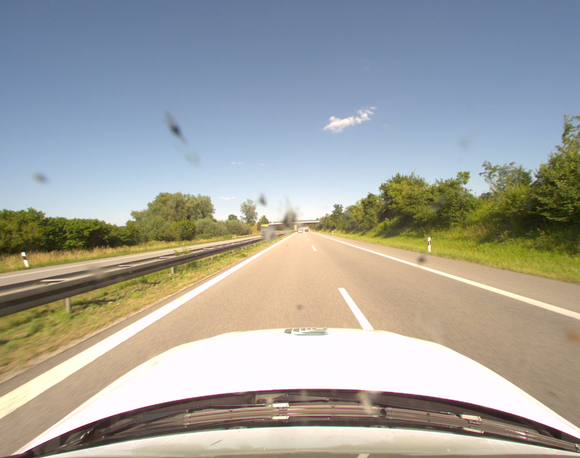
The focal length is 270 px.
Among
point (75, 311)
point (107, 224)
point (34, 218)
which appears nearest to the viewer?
point (75, 311)

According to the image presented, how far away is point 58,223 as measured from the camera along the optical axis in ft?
96.6

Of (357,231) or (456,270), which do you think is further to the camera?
(357,231)

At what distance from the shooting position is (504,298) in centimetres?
534

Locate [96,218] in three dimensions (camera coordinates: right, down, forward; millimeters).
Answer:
(-23446, -1226, 33557)

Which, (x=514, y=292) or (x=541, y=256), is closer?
(x=514, y=292)

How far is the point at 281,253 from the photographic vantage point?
1684 cm

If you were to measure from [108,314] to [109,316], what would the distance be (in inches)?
5.7

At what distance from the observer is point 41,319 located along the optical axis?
15.7ft

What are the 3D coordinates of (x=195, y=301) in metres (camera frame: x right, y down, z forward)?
(-2.00, 1.52, 5.80)

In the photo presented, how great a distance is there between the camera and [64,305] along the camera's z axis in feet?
18.9

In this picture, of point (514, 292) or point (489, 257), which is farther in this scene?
point (489, 257)

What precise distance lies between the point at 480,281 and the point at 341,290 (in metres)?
4.02

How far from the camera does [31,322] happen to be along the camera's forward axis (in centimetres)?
473

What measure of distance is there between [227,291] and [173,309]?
1.67 metres

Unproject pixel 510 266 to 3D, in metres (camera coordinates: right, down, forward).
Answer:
(8.00, 1.34, 9.24)

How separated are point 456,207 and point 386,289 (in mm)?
17283

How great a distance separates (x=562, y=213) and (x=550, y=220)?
763 mm

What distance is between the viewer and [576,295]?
546 cm

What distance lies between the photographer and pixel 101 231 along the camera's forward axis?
33869 millimetres

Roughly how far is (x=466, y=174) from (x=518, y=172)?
831cm

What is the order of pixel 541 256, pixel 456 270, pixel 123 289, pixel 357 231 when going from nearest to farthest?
pixel 123 289 < pixel 456 270 < pixel 541 256 < pixel 357 231

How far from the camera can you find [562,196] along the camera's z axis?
11239 mm
